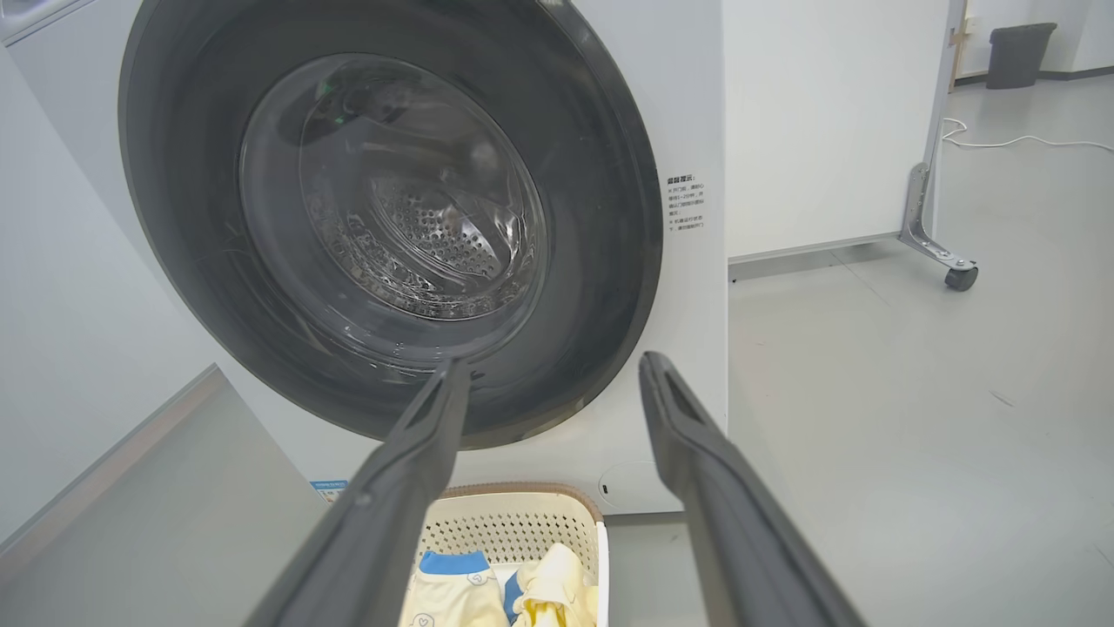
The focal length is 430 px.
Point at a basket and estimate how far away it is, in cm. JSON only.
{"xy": [500, 519], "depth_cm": 58.1}
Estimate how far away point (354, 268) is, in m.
0.486
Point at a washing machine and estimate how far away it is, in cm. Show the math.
Pixel: (407, 177)
Edges: (140, 256), (723, 256)
Span in pixels = 723 - 140 = 583 px
Physical span ≈ 60.5 cm
Distance = focal length · physical span / span in pixels = 430 · 60.5 / 583 = 44.6 cm
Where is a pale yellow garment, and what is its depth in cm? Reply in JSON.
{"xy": [559, 602], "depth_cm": 44.2}
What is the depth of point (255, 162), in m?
0.396
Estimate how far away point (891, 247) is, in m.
1.150
